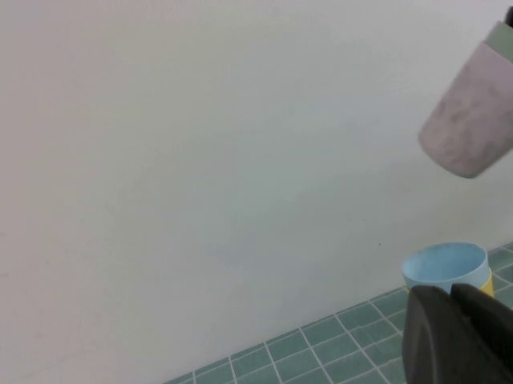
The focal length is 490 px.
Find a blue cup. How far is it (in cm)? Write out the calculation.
Position in the image: (444, 265)
Edges: (402, 264), (490, 270)
Apparent size = √((490 − 402)² + (270 − 264)²) = 88 px
Real size ≈ 8.3 cm
Depth = focal length × real size / apparent size = 490 × 8.3 / 88 = 46.2 cm
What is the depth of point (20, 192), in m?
0.56
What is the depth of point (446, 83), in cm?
62.0
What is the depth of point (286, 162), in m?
0.61
